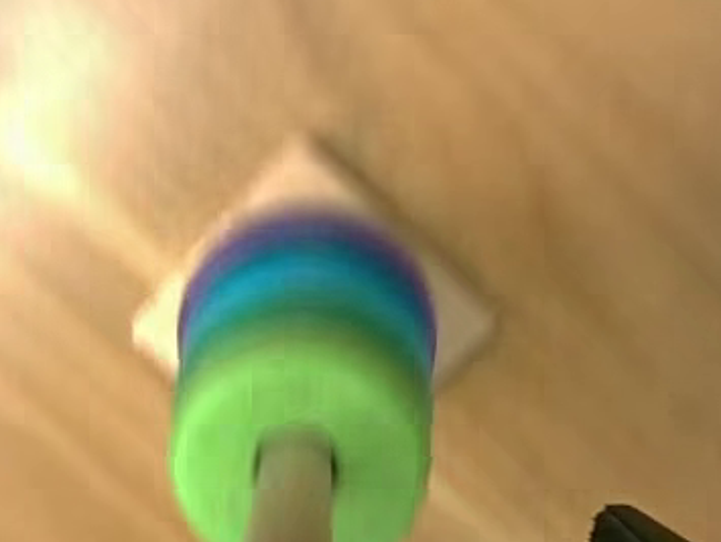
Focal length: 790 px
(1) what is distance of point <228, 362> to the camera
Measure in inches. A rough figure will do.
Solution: 6in
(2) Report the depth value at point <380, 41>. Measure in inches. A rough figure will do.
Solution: 10in
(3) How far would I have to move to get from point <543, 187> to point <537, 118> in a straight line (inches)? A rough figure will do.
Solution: 1in
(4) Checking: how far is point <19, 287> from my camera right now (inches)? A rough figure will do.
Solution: 10in
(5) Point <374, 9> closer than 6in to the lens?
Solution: no
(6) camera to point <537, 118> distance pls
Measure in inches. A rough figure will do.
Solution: 10in
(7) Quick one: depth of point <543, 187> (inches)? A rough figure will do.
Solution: 10in
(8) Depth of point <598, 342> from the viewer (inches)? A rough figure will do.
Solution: 11in
